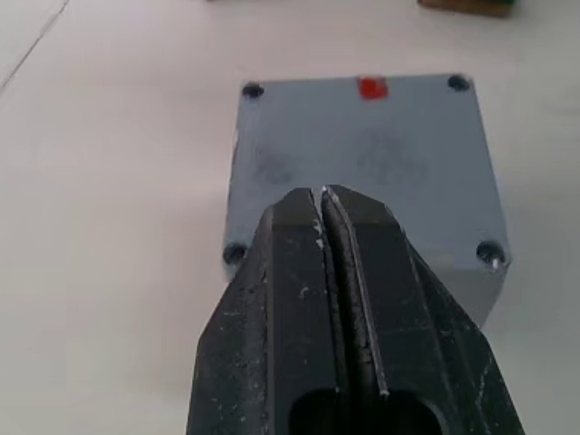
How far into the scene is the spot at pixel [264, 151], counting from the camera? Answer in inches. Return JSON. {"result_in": 7.1}
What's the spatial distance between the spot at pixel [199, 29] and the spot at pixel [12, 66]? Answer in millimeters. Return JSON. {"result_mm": 96}
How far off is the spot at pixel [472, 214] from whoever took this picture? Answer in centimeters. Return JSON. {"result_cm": 16.6}
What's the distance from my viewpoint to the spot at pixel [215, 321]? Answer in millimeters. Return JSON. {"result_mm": 69}
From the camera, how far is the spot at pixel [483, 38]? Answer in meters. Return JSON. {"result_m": 0.270}
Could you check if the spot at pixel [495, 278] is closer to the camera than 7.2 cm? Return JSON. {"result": false}
